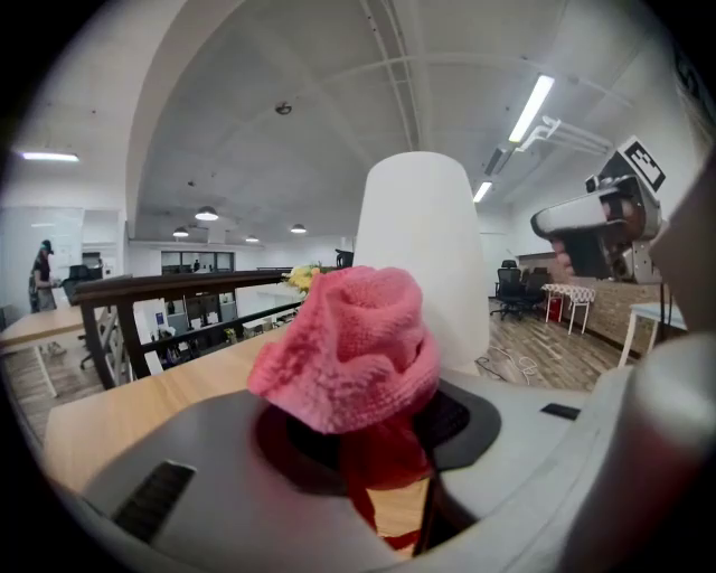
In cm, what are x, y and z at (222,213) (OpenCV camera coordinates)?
(-508.2, -231.2, 437.2)

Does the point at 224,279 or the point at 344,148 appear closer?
the point at 224,279

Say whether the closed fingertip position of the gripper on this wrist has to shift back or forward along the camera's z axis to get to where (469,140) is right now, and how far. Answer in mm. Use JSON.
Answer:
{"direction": "forward", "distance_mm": 2192}

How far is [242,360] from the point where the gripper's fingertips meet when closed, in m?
0.541

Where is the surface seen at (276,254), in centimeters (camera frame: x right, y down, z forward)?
(-368.3, -103.8, 596.9)

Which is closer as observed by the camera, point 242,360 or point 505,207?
point 242,360

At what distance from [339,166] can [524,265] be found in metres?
5.711

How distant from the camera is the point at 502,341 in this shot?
82.04 inches

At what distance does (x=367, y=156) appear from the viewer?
123.14 inches

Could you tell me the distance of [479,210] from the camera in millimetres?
4577

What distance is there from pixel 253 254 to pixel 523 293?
8766 mm

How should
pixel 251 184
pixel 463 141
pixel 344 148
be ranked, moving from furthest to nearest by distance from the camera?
pixel 251 184, pixel 344 148, pixel 463 141

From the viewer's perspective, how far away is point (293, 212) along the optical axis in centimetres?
558.4

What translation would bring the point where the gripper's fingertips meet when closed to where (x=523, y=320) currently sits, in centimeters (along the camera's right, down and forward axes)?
(302.1, 74.0, 258.3)

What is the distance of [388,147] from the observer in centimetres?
286.0

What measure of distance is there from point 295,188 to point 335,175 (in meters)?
1.297

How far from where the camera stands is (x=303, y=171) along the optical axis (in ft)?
11.344

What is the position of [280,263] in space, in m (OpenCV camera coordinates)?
(-3.522, -0.686, 5.971)

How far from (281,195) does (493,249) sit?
6.713 m

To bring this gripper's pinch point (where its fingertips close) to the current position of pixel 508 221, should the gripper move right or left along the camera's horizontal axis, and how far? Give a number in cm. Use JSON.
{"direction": "right", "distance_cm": 431.4}

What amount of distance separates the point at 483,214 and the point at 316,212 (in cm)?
551.2

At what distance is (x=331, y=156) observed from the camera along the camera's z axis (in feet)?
9.943

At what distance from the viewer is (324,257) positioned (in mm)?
5741

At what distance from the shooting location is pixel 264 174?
325.7 centimetres

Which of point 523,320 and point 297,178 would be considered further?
point 297,178

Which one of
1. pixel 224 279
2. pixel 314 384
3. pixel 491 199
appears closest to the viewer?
pixel 314 384

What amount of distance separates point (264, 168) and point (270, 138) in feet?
3.363
